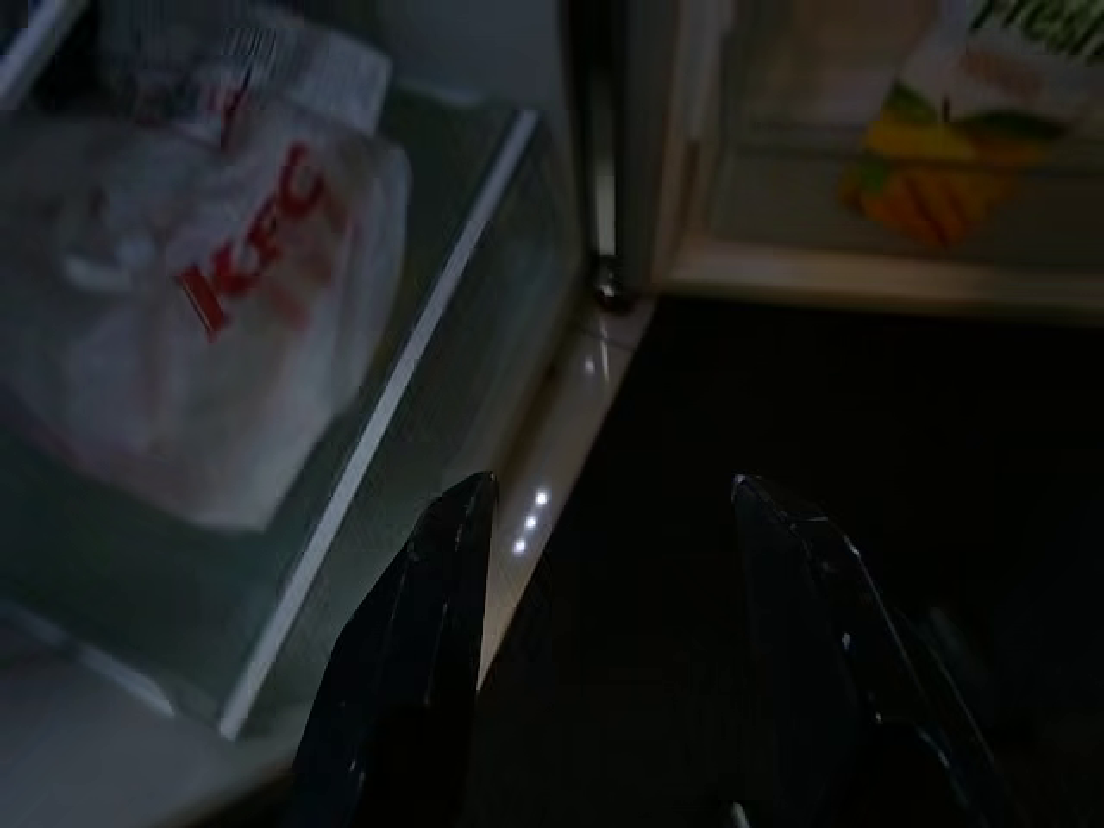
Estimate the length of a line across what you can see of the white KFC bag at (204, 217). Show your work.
True size ≈ 21.8 cm
Edges: (204, 37), (204, 525)
Apparent size = 525 − 37 = 488 px
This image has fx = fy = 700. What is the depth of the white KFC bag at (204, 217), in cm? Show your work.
Depth = focal length × true size ÷ apparent size = 700 × 21.8 ÷ 488 = 31.3 cm
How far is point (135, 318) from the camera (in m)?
0.280
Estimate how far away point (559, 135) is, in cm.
42.8
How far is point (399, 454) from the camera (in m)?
0.397
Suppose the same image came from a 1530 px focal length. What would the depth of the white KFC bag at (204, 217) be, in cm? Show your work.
Depth = focal length × true size ÷ apparent size = 1530 × 21.8 ÷ 488 = 68.3 cm
